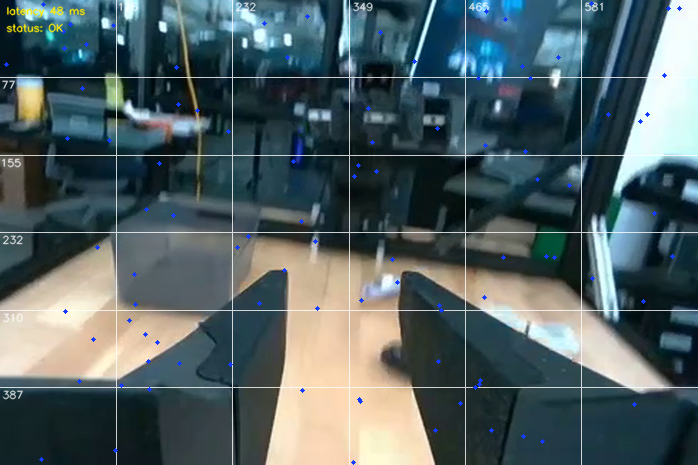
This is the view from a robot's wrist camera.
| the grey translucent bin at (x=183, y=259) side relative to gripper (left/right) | left |
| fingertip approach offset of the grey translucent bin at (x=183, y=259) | 35.5 cm |
